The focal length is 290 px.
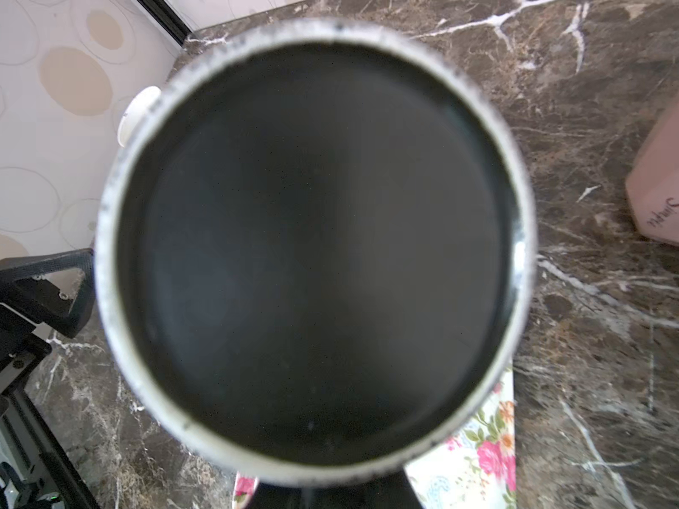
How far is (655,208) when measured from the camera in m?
0.160

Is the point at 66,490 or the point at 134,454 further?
the point at 66,490

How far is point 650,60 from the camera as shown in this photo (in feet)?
0.729

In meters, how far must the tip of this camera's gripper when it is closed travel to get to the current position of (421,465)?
0.160

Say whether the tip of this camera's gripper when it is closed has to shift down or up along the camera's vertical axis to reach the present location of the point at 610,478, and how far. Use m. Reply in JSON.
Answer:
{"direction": "down", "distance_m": 0.074}

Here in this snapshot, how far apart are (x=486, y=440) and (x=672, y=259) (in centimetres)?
16.2

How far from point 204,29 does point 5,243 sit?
51.8 centimetres

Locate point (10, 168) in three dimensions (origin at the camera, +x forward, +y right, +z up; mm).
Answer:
(464, -551, 136)

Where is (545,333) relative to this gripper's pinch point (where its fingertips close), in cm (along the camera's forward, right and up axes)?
(10.8, 14.7, -0.2)

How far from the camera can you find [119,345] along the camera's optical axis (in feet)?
0.164

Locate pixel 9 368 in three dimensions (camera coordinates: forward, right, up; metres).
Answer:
(0.189, -0.224, -0.072)

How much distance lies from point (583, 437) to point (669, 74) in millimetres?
253

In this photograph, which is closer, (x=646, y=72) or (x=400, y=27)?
(x=646, y=72)

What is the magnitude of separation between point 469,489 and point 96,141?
764 mm

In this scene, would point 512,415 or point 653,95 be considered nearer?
point 512,415

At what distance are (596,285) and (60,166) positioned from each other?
782mm

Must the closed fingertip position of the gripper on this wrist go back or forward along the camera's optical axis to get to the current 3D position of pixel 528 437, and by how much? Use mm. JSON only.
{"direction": "forward", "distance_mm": 97}

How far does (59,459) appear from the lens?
39.0cm

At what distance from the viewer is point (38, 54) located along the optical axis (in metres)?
0.467

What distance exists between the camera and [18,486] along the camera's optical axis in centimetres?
38.4

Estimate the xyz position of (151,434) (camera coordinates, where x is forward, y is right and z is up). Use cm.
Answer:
(33.2, -22.1, -19.8)

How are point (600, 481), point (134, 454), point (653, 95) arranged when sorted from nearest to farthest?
point (600, 481)
point (653, 95)
point (134, 454)

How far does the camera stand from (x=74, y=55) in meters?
0.504

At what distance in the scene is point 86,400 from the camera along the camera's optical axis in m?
0.401

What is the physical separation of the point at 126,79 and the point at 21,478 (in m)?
0.659

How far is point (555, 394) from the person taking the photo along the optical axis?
192 millimetres

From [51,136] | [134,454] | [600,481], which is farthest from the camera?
[51,136]
